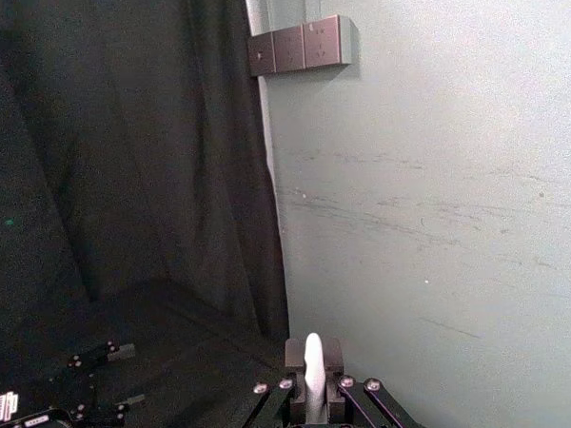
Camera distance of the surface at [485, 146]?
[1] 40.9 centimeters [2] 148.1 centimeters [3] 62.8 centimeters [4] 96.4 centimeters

3

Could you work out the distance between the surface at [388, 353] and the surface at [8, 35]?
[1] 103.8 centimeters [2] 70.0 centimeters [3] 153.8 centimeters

1

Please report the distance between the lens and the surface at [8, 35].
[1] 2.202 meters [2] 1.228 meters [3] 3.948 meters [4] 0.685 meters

4

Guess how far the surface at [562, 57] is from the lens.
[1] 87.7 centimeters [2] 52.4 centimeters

2

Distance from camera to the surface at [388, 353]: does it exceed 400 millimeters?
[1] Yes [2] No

1

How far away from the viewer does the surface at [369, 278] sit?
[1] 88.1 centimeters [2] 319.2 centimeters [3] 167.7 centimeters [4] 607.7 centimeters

1

